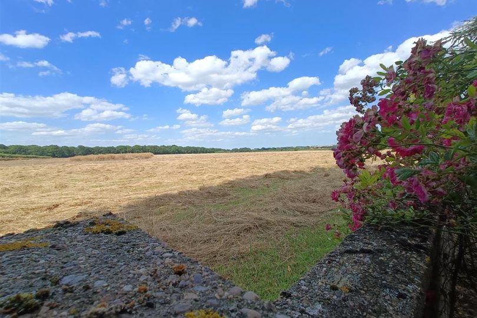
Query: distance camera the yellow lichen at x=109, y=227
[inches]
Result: Around 14.2 in
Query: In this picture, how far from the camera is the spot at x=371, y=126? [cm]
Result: Around 27.3 cm
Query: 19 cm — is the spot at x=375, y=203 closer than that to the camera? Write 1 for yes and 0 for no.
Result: 0
